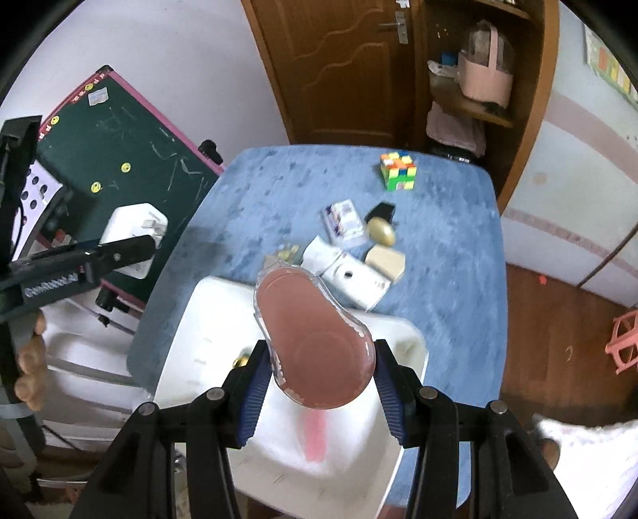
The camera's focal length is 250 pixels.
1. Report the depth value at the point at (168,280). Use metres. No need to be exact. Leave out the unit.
0.45
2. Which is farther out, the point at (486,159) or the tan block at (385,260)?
point at (486,159)
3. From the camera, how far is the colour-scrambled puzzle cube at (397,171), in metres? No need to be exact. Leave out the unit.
0.40
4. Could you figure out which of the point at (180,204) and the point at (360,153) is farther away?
point at (180,204)
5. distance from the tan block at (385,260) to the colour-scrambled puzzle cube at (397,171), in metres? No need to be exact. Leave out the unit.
0.18
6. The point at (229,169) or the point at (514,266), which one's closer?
point at (229,169)
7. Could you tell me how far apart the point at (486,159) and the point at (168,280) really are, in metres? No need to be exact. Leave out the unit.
1.20
